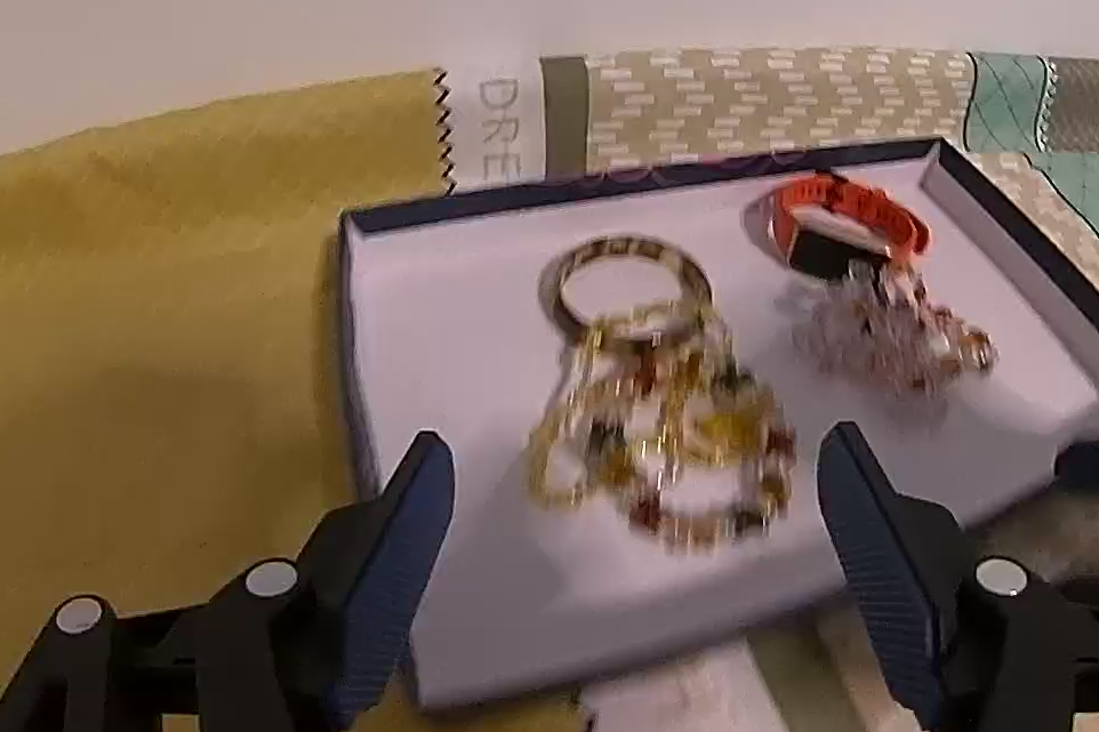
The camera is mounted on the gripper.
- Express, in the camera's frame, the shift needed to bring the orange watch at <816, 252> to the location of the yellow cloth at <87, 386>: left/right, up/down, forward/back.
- Left: 0.292 meters, down: 0.053 meters, back: 0.073 meters
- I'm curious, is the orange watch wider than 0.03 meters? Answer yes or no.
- Yes
